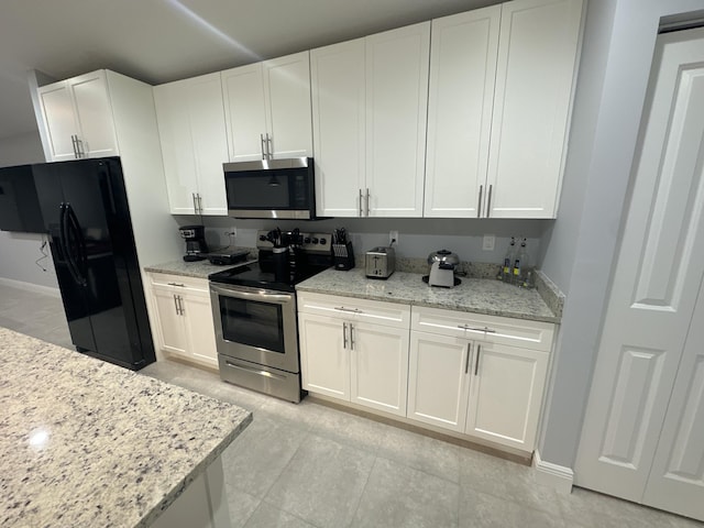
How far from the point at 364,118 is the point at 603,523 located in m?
2.53

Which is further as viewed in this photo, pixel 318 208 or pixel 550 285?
pixel 318 208

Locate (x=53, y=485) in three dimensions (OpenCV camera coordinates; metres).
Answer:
(-0.57, 0.42, 0.55)

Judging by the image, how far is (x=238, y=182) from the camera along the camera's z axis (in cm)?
229

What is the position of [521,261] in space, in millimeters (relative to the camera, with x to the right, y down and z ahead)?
(1148, -19, 1944)

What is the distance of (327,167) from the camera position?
2066mm

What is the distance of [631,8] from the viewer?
1.10 meters

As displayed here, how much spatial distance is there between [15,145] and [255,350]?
17.2ft

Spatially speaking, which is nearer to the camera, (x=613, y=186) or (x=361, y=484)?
(x=613, y=186)

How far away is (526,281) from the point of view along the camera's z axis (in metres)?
1.92

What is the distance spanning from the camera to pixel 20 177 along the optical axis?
3850 millimetres

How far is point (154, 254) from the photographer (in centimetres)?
265

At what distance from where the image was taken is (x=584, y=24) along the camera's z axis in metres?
1.41

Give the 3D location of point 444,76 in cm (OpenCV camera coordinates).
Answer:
(54, -109, 168)

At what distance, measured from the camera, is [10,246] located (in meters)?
4.80

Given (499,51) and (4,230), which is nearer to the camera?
(499,51)

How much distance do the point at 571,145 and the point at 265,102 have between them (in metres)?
1.99

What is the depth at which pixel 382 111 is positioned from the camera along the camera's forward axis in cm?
185

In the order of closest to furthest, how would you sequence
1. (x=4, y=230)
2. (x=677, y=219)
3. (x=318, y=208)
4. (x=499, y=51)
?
(x=677, y=219)
(x=499, y=51)
(x=318, y=208)
(x=4, y=230)

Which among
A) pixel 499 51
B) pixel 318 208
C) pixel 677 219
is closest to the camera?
pixel 677 219

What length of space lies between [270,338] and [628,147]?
225 centimetres

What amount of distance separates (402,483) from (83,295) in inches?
121

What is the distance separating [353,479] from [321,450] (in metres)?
0.27
